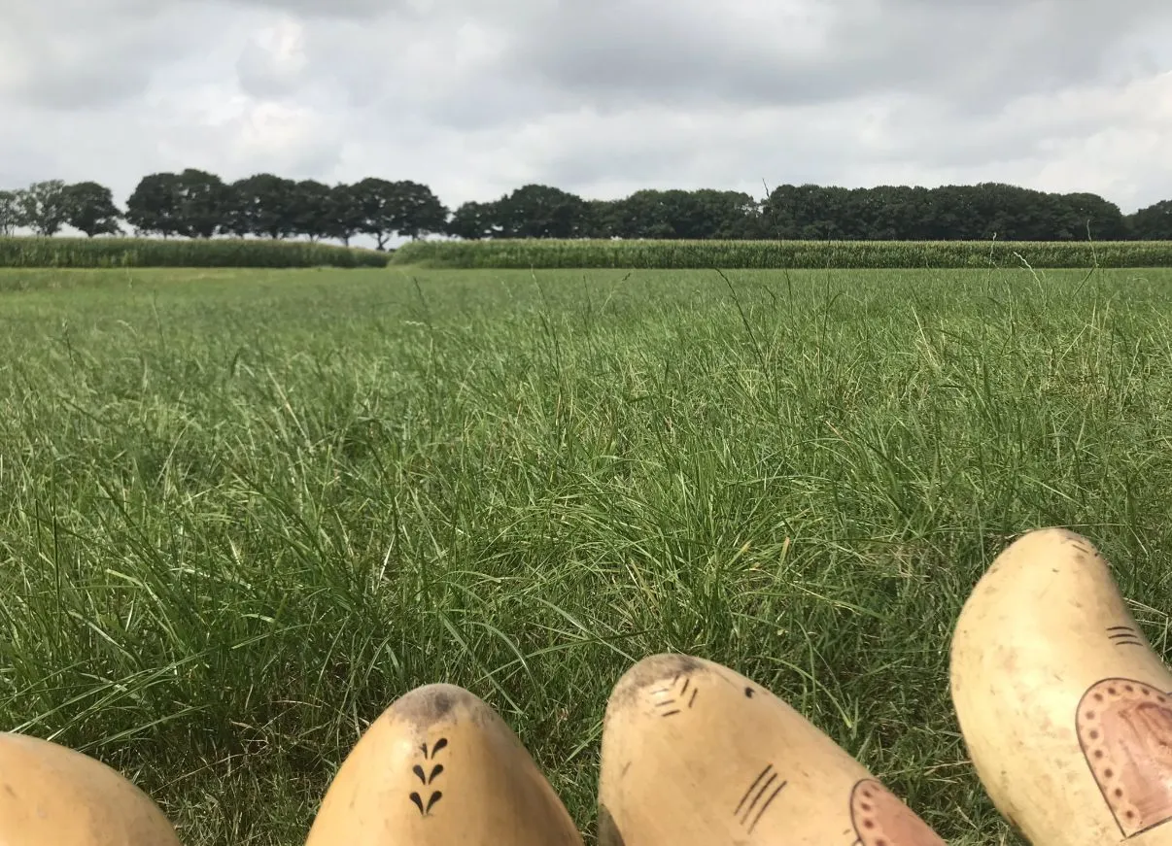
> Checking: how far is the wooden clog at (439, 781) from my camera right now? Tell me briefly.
The z-distance from the camera to the wooden clog at (439, 781) is 33.5 cm.
